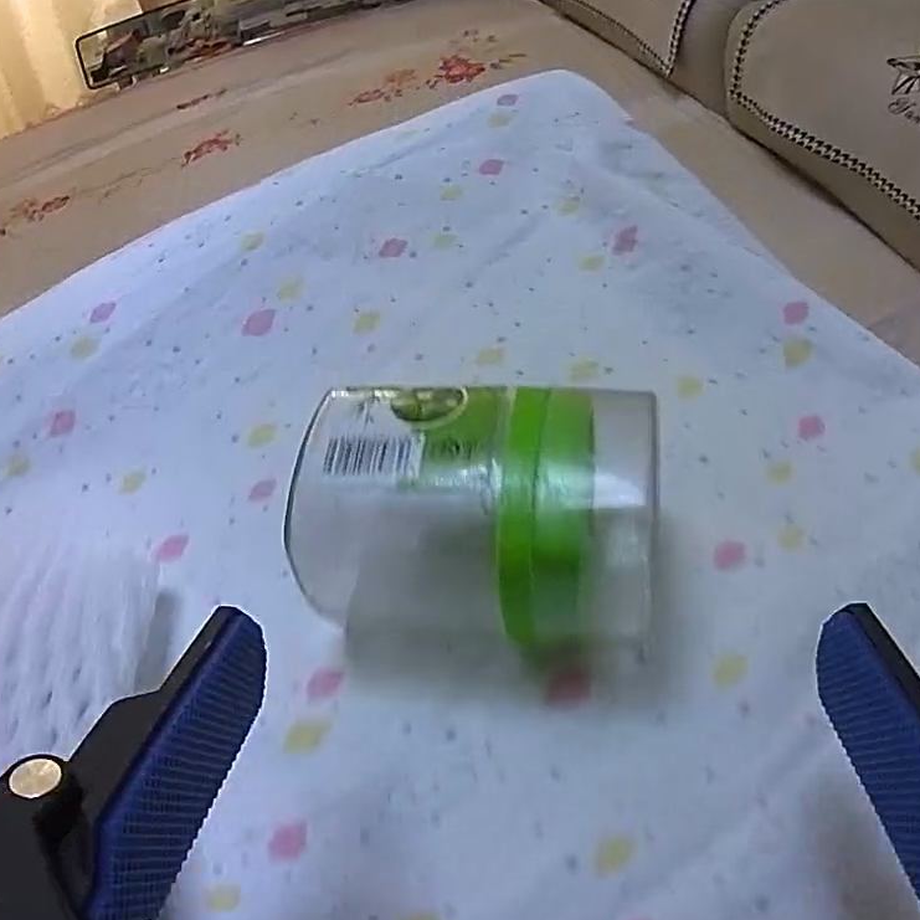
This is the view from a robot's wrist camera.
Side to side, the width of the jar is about 0.071 metres.
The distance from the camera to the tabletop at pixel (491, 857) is 0.134 metres.
